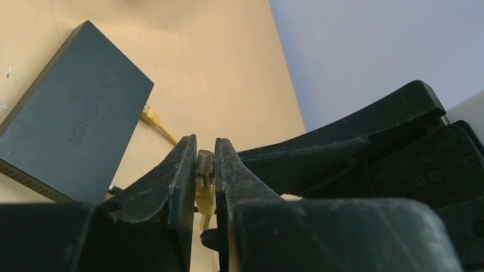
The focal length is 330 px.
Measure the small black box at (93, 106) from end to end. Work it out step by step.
Real size ≈ 15.5 cm
Endpoints: (32, 188), (129, 60)
Size in pixels = √((129 − 32)² + (188 − 60)²) = 161 px
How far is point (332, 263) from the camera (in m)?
0.030
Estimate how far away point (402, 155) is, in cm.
16.7
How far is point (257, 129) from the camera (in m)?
0.601
